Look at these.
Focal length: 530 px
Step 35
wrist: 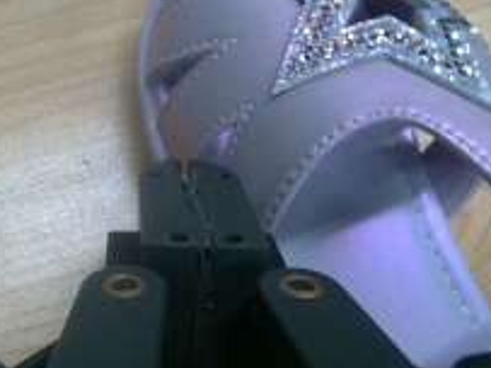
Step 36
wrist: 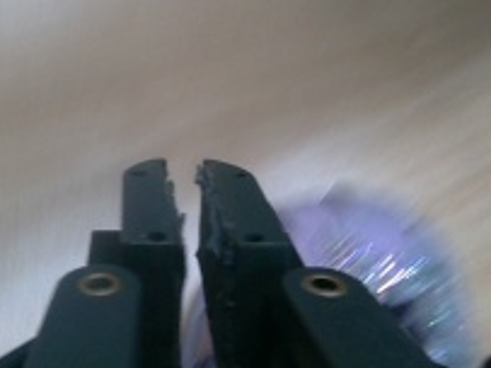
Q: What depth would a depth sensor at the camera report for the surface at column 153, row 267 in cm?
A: 8.0 cm.
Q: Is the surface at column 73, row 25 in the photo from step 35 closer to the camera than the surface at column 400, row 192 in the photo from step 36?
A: Yes.
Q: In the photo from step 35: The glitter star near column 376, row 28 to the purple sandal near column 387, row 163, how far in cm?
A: 3.2 cm.
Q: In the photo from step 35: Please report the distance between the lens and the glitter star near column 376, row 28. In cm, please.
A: 9.9 cm.
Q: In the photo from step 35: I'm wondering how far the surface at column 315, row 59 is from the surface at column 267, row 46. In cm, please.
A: 0.9 cm.
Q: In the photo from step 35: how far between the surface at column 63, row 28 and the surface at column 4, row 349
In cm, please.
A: 8.2 cm.
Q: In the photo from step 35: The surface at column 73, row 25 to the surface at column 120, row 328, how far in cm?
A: 9.6 cm.
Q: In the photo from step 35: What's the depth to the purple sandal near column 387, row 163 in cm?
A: 12.0 cm.
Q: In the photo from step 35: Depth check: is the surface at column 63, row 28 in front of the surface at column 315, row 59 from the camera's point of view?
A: No.
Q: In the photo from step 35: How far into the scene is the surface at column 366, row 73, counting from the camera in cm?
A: 9.4 cm.
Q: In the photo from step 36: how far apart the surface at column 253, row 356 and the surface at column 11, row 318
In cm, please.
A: 8.7 cm.
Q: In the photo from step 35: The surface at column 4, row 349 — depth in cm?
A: 10.0 cm.
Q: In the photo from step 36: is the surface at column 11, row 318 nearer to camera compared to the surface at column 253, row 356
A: No.
